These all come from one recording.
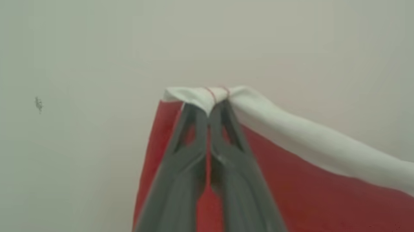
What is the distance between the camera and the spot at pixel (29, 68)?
18.5cm
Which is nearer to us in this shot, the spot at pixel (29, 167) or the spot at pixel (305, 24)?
the spot at pixel (29, 167)
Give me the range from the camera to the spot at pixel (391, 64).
42.1cm
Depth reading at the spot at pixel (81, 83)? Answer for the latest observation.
20.0cm
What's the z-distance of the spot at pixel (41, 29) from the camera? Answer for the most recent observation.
18.1cm
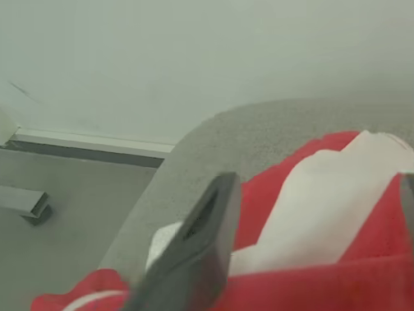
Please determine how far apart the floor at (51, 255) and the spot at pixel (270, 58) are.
49.7cm
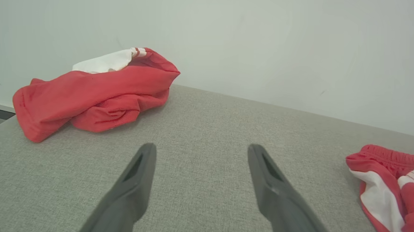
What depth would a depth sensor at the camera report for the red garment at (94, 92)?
29.1cm
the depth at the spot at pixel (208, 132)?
32.9cm
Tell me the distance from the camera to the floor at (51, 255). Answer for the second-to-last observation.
71.4cm
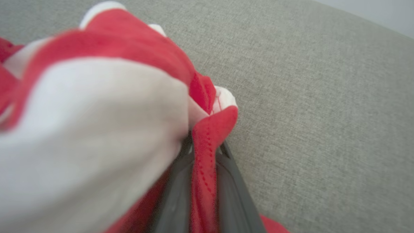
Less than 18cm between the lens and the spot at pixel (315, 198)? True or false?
true
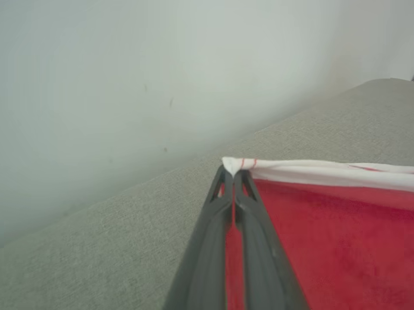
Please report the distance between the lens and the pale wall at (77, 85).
27.1cm
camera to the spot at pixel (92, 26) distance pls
24.7cm
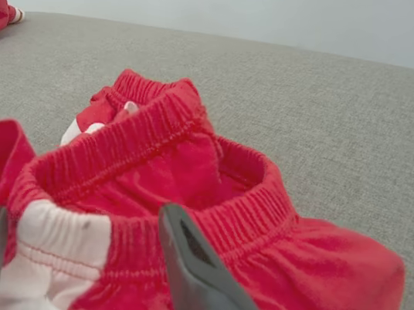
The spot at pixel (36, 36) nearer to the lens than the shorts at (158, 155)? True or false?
false
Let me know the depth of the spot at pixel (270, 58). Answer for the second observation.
44.2cm
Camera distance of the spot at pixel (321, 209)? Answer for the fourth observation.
8.3cm
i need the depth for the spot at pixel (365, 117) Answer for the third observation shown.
67.3cm
